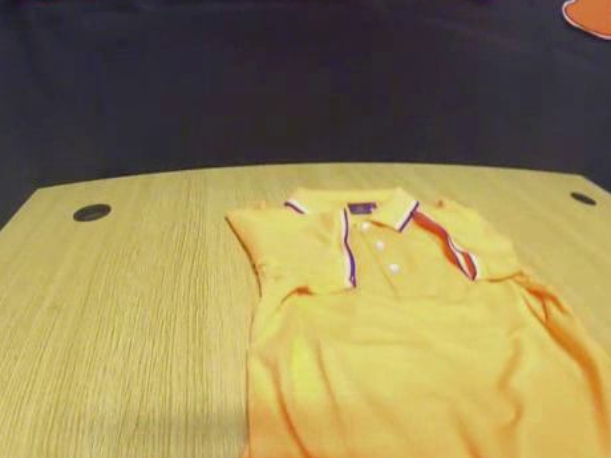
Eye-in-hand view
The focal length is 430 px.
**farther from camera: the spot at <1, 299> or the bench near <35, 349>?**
the spot at <1, 299>

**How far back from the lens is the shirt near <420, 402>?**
approx. 27.7 cm

